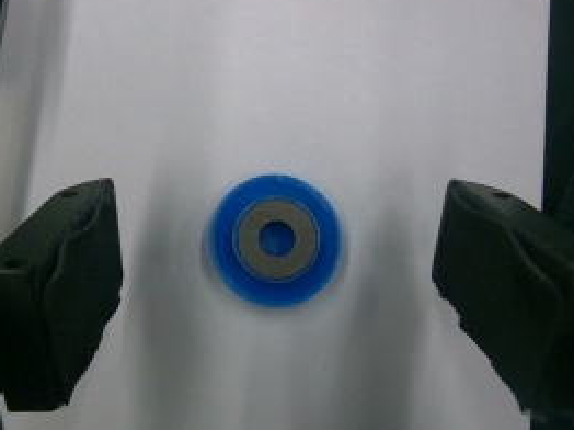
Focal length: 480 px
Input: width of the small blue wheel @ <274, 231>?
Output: 2.9 cm
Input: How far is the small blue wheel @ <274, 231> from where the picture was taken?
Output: 10.6 cm
